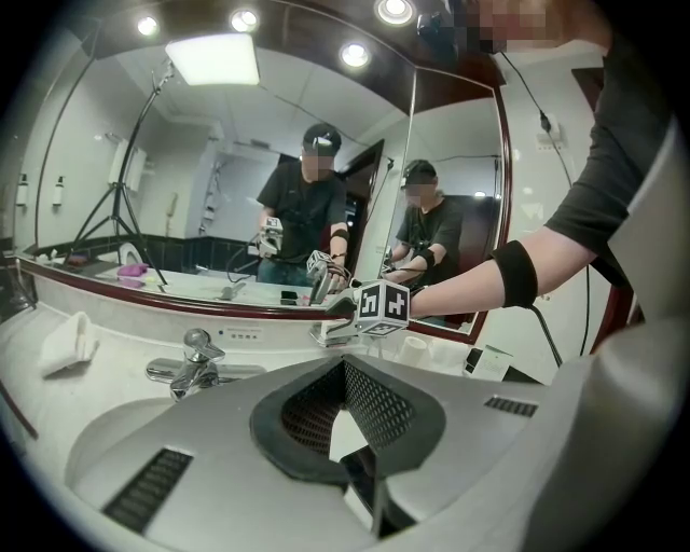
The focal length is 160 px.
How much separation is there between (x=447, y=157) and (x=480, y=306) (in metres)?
0.804

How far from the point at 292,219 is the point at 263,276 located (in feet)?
1.369

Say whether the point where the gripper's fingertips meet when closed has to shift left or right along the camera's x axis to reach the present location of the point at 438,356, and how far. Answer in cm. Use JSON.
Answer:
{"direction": "right", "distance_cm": 28.9}

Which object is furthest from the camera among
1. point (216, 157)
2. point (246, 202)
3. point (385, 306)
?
point (246, 202)

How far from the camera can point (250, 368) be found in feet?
1.029

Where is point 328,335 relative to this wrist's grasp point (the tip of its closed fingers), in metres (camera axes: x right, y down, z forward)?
(-0.038, 0.096, 0.260)

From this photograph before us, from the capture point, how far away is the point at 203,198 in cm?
144.3

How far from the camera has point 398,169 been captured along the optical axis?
841 millimetres

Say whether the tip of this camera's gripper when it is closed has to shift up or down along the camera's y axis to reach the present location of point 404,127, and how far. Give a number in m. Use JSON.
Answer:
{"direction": "up", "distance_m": 0.993}

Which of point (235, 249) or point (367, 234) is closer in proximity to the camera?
point (367, 234)

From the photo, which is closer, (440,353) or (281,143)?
(440,353)

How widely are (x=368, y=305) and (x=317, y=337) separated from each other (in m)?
0.191

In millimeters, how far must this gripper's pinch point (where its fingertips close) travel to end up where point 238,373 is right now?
336

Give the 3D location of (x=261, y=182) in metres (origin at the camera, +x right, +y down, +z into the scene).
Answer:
(-1.063, -1.213, 1.884)

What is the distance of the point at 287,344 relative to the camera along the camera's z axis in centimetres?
40.7

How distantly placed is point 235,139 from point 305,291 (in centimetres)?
196.4

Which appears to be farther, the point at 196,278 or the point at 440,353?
the point at 196,278

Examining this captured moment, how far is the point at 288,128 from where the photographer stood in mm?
1250

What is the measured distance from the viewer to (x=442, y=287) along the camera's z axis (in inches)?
10.56

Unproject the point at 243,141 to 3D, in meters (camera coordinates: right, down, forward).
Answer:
(-1.140, -1.536, 1.410)

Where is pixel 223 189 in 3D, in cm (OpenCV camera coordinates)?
(-151.9, -109.0, 169.6)

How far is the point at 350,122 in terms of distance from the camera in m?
1.043

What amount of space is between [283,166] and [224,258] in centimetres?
190.0

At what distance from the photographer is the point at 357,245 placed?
45.87 inches

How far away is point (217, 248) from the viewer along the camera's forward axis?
75.28 inches

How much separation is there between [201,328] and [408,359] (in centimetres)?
53.1

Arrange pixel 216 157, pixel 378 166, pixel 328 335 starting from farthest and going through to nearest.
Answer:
pixel 216 157, pixel 378 166, pixel 328 335
